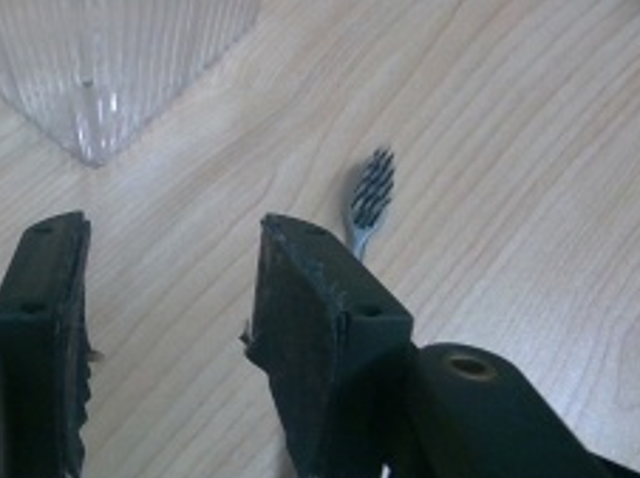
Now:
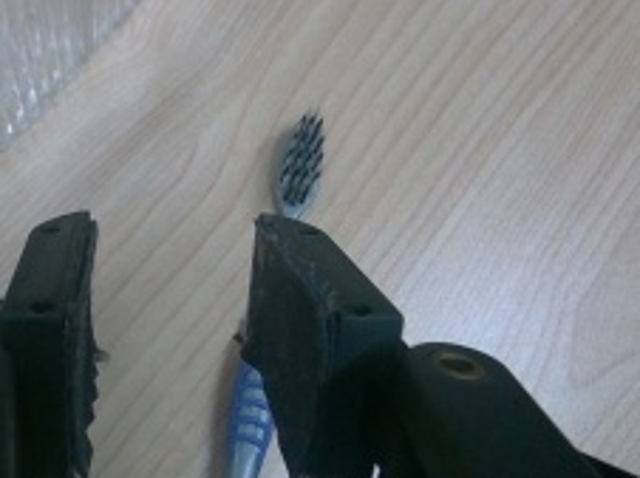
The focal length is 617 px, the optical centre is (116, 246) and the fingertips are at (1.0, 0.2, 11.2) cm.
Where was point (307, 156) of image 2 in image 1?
[379, 185]
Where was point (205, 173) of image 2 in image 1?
[283, 197]
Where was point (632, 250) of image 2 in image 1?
out of view
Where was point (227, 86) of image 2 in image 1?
[305, 124]
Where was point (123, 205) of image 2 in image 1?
[208, 218]
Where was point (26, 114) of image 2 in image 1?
[127, 135]
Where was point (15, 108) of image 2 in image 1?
[120, 129]
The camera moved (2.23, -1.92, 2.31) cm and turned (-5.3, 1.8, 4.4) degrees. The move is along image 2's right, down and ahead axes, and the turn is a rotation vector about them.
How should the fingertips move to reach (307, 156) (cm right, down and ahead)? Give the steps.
Match in image 1: (379, 185)
Lens distortion: small
Without the rotation = (379, 185) rotated by (5.3, -1.8, -4.4) degrees = (353, 108)
Disparity in y = 108 − 156 = -48 px
Pixels from centre = 108 − 246 = -138 px
Depth = (focal length × move down − pixels from centre × move ahead) ÷ disparity = (617 × (-1.92) − (-138) × 2.31) ÷ (-48) = (-1184.64 − (-318.78)) ÷ (-48) = -865.86 ÷ (-48) = 18.0 cm
Right of the camera = (x − centre x) × depth ÷ focal length = (307 − 116) × 18.0 ÷ 617 = 5.6 cm
Down from the camera = (y − centre y) × depth ÷ focal length = (156 − 246) × 18.0 ÷ 617 = -2.6 cm
From the fingertips = (right, down, depth) − fingertips = (5.6, -2.6, 18.0) − (1.0, 0.2, 11.2) = (4.6, -2.8, 6.8) cm
If I closed now, would that point be between the fingertips? no
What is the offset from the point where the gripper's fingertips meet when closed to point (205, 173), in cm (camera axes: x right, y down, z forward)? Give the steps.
Match in image 1: (283, 197)
Lens distortion: small
Without the rotation = (283, 197) rotated by (5.3, -1.8, -4.4) degrees = (258, 128)
Disparity in x = 258 − 205 = 53 px
Pixels from centre = 258 − 116 = 142 px
Depth = (focal length × move right − pixels from centre × move ahead) ÷ disparity = (617 × 2.23 − 142 × 2.31) ÷ 53 = (1375.91 − 328.02) ÷ 53 = 1047.89 ÷ 53 = 19.8 cm
Right of the camera = (x − centre x) × depth ÷ focal length = (205 − 116) × 19.8 ÷ 617 = 2.9 cm
Down from the camera = (y − centre y) × depth ÷ focal length = (173 − 246) × 19.8 ÷ 617 = -2.3 cm
From the fingertips = (right, down, depth) − fingertips = (2.9, -2.3, 19.8) − (1.0, 0.2, 11.2) = (1.9, -2.5, 8.6) cm
If I closed now, would that point be between the fingertips? no
